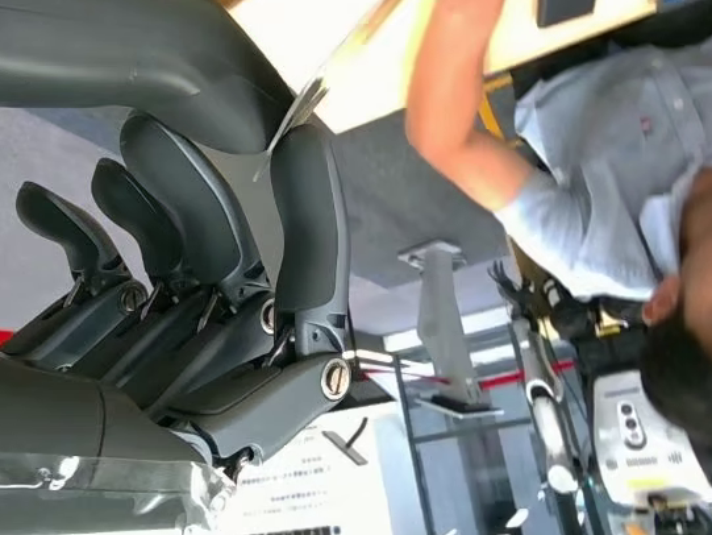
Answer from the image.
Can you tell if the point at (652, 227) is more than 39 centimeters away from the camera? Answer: Yes.
